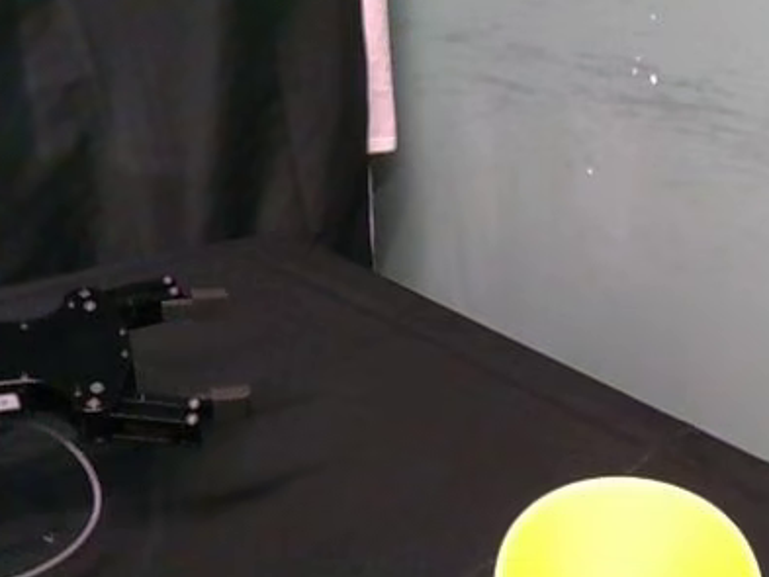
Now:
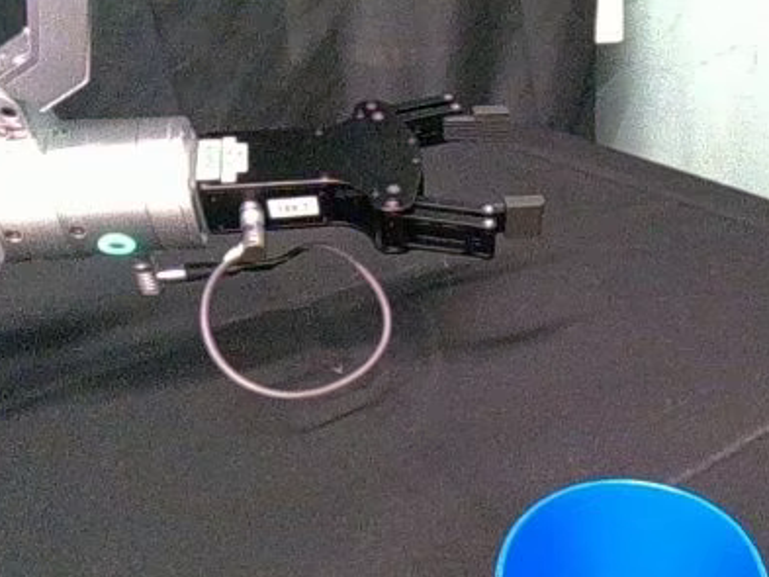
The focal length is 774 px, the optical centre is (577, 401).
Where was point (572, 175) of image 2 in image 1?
[327, 302]
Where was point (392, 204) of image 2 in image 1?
[93, 404]
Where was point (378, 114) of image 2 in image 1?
[90, 303]
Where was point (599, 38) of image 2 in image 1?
[372, 148]
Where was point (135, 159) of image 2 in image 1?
out of view
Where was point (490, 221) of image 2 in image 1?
[193, 417]
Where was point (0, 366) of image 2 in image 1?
out of view
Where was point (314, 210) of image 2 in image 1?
[13, 405]
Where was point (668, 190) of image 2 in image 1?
[415, 323]
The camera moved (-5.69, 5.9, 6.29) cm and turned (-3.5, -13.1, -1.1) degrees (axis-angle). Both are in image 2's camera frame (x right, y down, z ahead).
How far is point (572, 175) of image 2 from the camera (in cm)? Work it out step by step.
Match in image 1: (327, 302)
Lens distortion: small
Corrected for the turn = (327, 302) rotated by (3.5, 13.1, 1.1) degrees = (513, 256)
Disparity in y = 256 − 175 = 81 px
Pixels from centre = 256 − 401 = -145 px
Depth = (focal length × move down − pixels from centre × move ahead) ÷ disparity = (774 × 5.9 − (-145) × 6.29) ÷ 81 = (4566.6 − (-912.05)) ÷ 81 = 5478.65 ÷ 81 = 67.6 cm
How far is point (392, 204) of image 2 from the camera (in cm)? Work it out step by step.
Match in image 1: (93, 404)
Lens distortion: small
Corrected for the turn = (93, 404) rotated by (3.5, 13.1, 1.1) degrees = (312, 352)
Disparity in y = 352 − 204 = 148 px
Pixels from centre = 352 − 401 = -49 px
Depth = (focal length × move down − pixels from centre × move ahead) ÷ disparity = (774 × 5.9 − (-49) × 6.29) ÷ 148 = (4566.6 − (-308.21)) ÷ 148 = 4874.81 ÷ 148 = 32.9 cm
